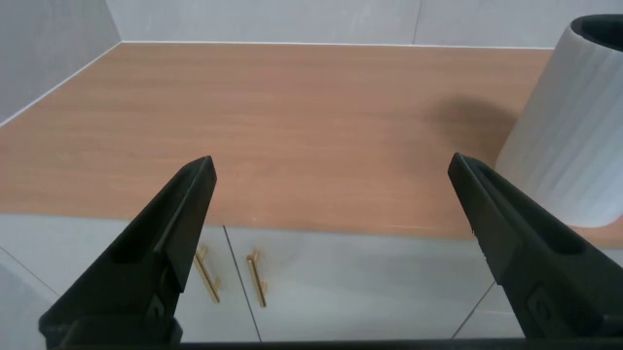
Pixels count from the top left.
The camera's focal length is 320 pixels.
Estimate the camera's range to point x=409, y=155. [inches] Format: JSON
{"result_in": 18.8}

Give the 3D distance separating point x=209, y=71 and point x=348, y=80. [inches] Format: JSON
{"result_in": 12.3}

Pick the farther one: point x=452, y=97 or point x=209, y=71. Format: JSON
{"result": "point x=209, y=71"}

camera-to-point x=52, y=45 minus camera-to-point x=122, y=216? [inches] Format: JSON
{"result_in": 10.8}

